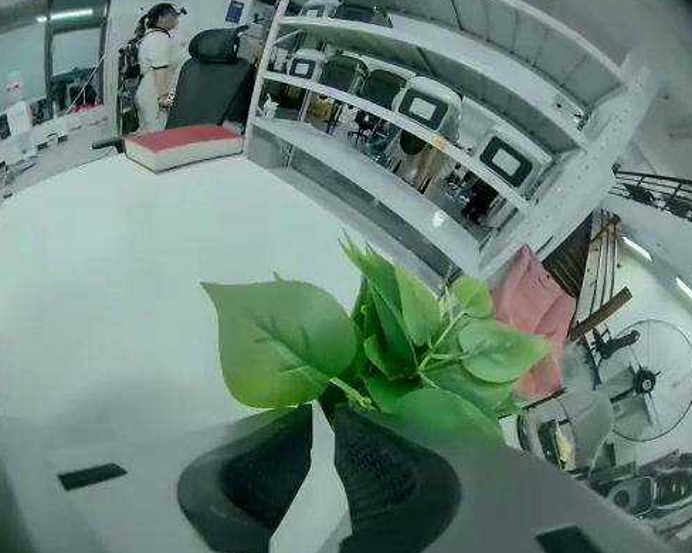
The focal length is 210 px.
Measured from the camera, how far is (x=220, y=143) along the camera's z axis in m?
0.45

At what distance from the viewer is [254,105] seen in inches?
52.79

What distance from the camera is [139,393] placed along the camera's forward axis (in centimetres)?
12.4

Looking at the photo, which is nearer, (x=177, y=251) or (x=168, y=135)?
(x=177, y=251)

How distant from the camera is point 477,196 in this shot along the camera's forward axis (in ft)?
13.66

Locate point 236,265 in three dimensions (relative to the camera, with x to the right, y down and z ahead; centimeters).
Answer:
(-15.3, -1.7, 27.5)

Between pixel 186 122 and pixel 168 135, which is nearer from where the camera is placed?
pixel 168 135

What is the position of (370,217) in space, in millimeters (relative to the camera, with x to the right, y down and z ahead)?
(250, -585, 2118)

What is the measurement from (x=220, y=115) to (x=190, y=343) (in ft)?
2.94

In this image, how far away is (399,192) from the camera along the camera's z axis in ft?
4.69

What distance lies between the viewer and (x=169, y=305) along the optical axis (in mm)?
194

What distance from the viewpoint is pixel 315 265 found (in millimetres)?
341

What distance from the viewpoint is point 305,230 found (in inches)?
15.50

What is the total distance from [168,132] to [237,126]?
1849mm

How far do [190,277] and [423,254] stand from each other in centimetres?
197.1

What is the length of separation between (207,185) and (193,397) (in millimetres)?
406

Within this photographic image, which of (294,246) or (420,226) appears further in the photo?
(420,226)
